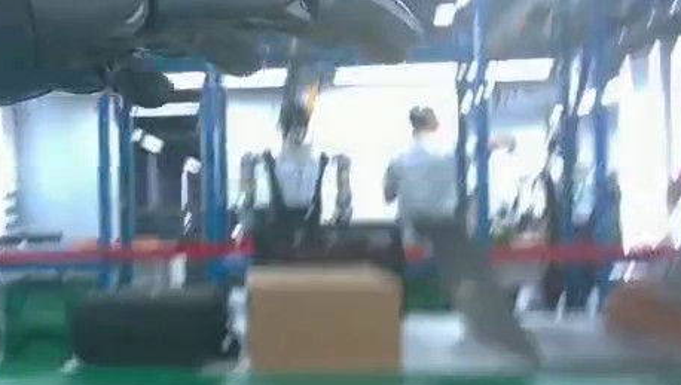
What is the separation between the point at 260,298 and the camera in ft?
2.781

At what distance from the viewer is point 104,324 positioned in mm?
866

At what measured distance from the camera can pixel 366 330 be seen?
84.8 centimetres

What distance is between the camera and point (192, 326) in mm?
877
